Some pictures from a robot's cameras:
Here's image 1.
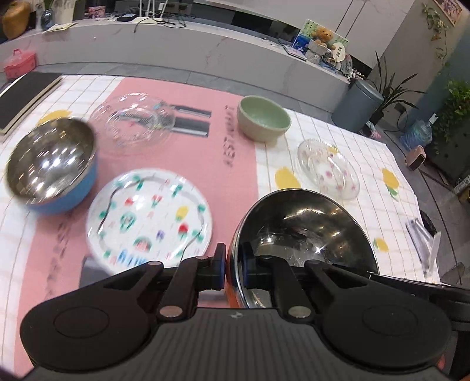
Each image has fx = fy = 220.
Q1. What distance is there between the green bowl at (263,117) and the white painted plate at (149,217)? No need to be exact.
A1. approximately 274 mm

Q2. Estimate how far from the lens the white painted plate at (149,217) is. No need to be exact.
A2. approximately 244 mm

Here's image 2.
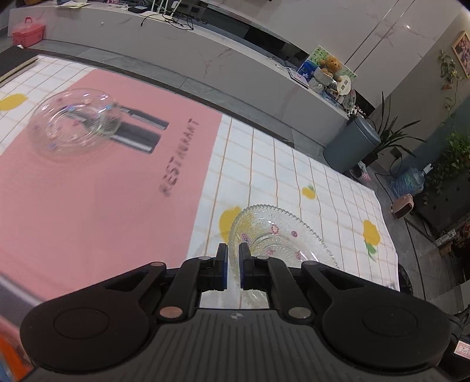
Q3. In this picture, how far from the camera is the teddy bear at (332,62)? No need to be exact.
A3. approximately 1205 mm

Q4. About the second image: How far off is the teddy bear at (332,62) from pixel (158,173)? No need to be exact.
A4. approximately 1503 mm

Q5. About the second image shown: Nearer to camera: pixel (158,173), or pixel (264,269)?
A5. pixel (264,269)

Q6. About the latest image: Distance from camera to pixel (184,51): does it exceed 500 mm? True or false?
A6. true

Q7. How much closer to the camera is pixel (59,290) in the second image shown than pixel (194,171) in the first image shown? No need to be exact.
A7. 165 mm

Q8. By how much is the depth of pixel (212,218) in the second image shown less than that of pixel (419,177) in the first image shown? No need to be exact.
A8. 1330 mm

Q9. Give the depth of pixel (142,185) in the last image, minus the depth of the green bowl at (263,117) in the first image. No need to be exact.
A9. -143 mm

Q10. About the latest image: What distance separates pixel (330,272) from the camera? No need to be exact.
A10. approximately 86 mm

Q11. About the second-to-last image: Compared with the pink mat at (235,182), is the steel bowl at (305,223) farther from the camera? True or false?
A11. false

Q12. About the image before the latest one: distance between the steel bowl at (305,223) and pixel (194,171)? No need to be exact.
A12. approximately 180 mm

